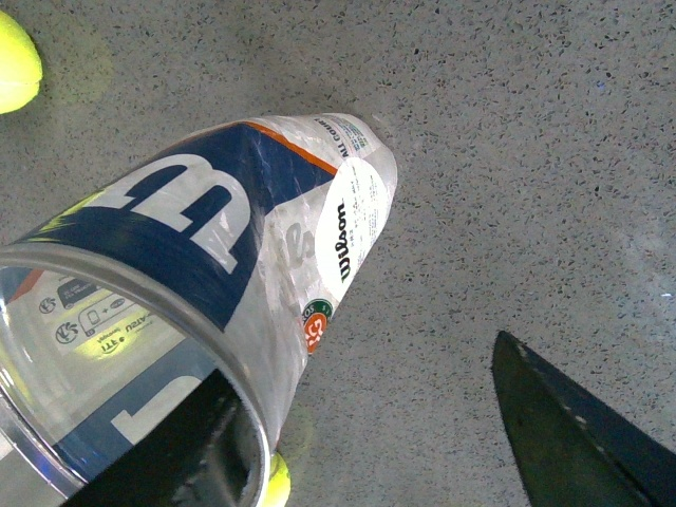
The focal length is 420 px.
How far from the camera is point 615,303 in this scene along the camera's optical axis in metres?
0.251

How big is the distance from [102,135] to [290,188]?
25.0cm

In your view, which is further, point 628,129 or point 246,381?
point 628,129

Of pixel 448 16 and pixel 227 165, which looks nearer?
pixel 227 165

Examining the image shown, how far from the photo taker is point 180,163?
97 mm

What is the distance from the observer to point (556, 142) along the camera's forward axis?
224mm

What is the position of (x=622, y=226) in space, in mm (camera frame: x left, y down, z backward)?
(-159, -18, -232)

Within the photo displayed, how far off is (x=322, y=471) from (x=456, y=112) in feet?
1.083

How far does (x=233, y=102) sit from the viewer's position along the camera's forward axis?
266 mm

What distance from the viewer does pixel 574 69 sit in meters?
0.208

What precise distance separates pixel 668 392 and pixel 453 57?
246 mm

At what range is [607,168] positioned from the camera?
0.730 ft

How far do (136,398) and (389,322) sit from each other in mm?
204

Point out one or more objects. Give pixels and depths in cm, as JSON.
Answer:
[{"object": "tennis can", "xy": [227, 226], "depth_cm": 8.7}]

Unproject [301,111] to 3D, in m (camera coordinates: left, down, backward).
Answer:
(0.022, -0.090, -0.256)

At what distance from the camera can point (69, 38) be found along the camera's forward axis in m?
0.279

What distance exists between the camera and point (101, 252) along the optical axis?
2.70 inches
